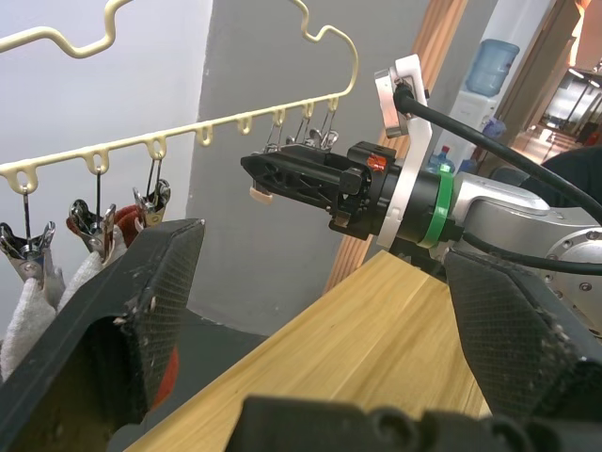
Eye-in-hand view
Question: Please tell me the depth of the spot at pixel (x=497, y=324) as seen from the camera.
Answer: Relative to the camera, the spot at pixel (x=497, y=324) sits at a depth of 3.1 inches.

Question: Please tell me the depth of the spot at pixel (x=138, y=292) as seen from the camera.
Answer: Relative to the camera, the spot at pixel (x=138, y=292) sits at a depth of 2.5 inches.

Question: Please tell me the depth of the spot at pixel (x=134, y=376) as seen from the camera.
Answer: Relative to the camera, the spot at pixel (x=134, y=376) sits at a depth of 2.6 inches.

